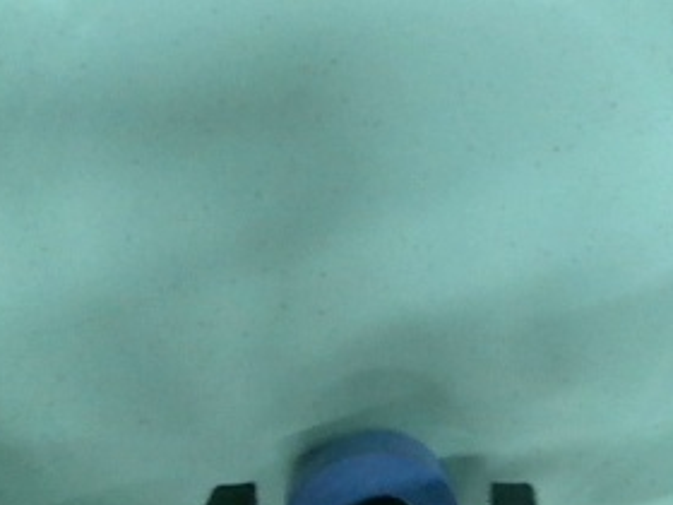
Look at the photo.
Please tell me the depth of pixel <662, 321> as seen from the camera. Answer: Around 15.6 cm.
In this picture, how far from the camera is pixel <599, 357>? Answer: Around 15.9 cm.
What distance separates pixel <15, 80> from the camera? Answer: Around 14.8 cm.
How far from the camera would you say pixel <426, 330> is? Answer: Around 15.9 cm.
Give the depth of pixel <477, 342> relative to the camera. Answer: Around 16.0 cm.
